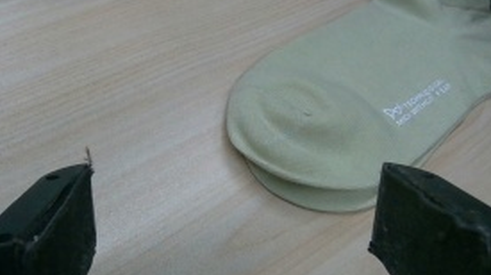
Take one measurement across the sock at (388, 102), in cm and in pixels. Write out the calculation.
Physical span ≈ 8.3 cm
Edge pixels: (332, 23), (427, 155)
Span in the image = √((427 − 332)² + (155 − 23)²) = 163 px
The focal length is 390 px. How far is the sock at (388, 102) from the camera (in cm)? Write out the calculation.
Distance from the camera = focal length × physical span / span in the image = 390 × 8.3 / 163 = 19.9 cm
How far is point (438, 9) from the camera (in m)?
0.231
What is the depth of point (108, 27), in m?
0.174
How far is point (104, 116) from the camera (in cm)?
15.0
